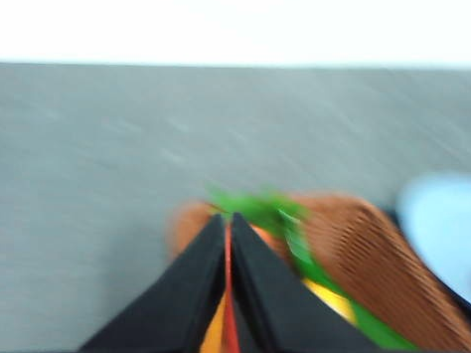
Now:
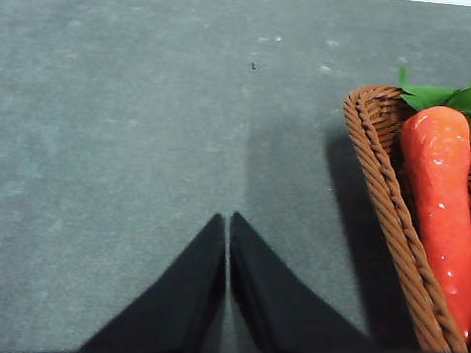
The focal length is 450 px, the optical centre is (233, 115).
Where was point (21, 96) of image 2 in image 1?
out of view
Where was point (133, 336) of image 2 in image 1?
on the gripper
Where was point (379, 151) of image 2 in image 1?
hidden
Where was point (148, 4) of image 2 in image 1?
out of view
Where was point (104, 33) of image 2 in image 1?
out of view
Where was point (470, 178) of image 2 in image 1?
hidden
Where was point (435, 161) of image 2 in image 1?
hidden
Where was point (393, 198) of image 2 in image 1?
hidden
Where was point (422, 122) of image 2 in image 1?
hidden
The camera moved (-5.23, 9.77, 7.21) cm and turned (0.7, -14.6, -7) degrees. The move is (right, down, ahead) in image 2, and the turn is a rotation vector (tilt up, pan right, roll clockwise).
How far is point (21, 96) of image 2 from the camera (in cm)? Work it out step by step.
In image 1: out of view, so can't triangulate
Estimated depth ≈ 39.5 cm
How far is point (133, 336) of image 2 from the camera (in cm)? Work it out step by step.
In image 1: it moves with the camera, so can't triangulate
Estimated depth ≈ 7.1 cm
